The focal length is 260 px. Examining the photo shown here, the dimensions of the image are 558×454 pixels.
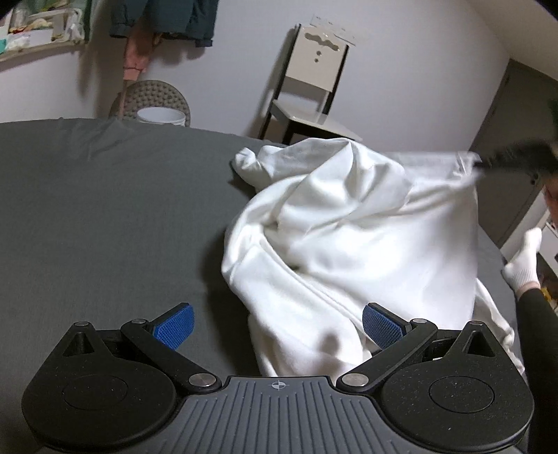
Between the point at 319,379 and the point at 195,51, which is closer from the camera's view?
the point at 319,379

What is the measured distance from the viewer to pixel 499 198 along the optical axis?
5.219ft

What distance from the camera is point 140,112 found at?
37.08 inches

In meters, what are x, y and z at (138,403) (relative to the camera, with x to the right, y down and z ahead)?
(-0.034, 0.038, 0.046)

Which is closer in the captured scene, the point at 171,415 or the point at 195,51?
the point at 171,415

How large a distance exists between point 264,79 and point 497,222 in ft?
6.954

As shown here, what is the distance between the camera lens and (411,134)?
5.531 ft

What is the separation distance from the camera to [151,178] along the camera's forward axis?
9.40 inches

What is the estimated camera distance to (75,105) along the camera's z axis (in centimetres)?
77.3

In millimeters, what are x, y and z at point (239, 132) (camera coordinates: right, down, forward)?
(-242, -665, 1466)

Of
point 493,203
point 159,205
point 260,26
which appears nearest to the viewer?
point 159,205

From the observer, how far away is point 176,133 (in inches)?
13.18

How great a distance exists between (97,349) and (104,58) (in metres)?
1.426

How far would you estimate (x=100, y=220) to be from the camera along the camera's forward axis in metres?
0.175

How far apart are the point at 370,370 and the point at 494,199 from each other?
244.4 centimetres

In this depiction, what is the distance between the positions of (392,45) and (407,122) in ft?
1.964

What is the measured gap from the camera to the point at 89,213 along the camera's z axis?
0.175 m
